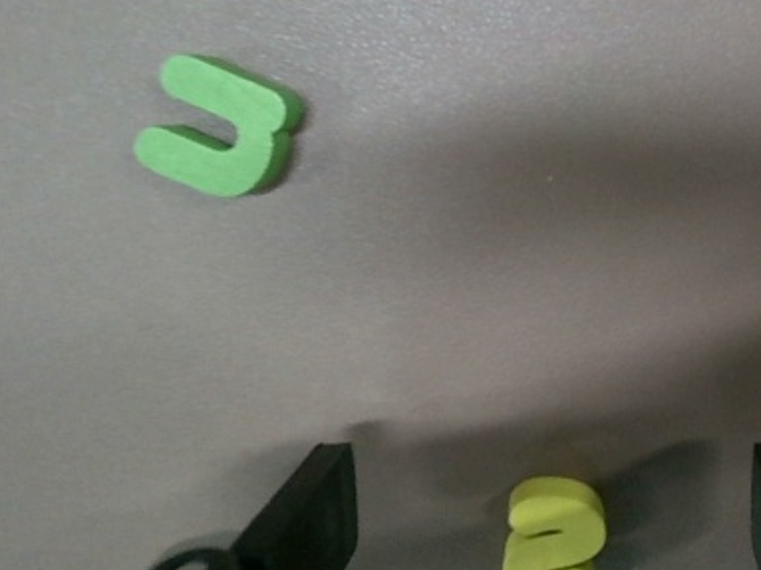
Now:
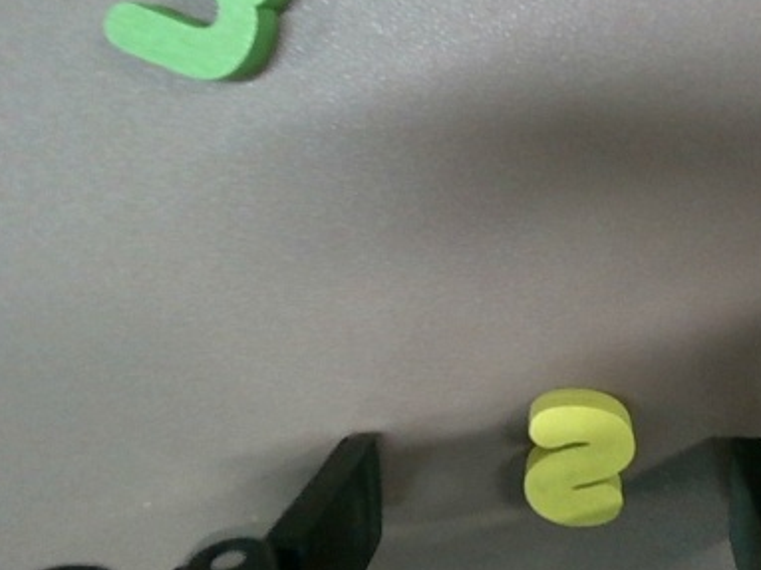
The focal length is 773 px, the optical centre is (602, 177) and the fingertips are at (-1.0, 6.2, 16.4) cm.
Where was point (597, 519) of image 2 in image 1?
out of view
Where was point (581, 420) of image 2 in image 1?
[557, 510]
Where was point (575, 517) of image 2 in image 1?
out of view
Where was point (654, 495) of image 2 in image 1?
out of view
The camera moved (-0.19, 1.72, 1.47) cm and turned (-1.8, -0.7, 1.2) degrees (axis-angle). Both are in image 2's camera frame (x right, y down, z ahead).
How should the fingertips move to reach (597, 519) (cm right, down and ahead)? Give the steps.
Match in image 1: out of view, so can't triangulate
Depth by eye ≈ 14.5 cm
Right of the camera = (x - centre x) · depth / focal length = (597 - 602) · 14.5 / 773 = -0.1 cm
Down from the camera = (y - centre y) · depth / focal length = (519 - 177) · 14.5 / 773 = 6.4 cm
Offset = (right, down, depth) - fingertips = (-0.1, 6.4, 14.5) - (-1.0, 6.2, 16.4) = (0.9, 0.2, -1.9) cm
Between the fingers? yes
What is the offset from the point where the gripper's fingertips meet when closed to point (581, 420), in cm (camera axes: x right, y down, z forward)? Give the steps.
Match in image 1: (557, 510)
Lens distortion: small
With the camera's turn undone = (557, 510) rotated by (1.8, 0.7, -1.2) degrees = (574, 482)
Shift in y = 482 - 420 = 62 px
Pixels from centre = 482 - 177 = 305 px
Depth = (focal length · move down - pixels from centre · move ahead) / shift = (773 · 1.72 - 305 · 1.47) / 62 = (1329.56 - 448.35) / 62 = 881.21 / 62 = 14.2 cm
Right of the camera = (x - centre x) · depth / focal length = (581 - 602) · 14.2 / 773 = -0.4 cm
Down from the camera = (y - centre y) · depth / focal length = (420 - 177) · 14.2 / 773 = 4.5 cm
Offset = (right, down, depth) - fingertips = (-0.4, 4.5, 14.2) - (-1.0, 6.2, 16.4) = (0.6, -1.7, -2.2) cm
Between the fingers? no
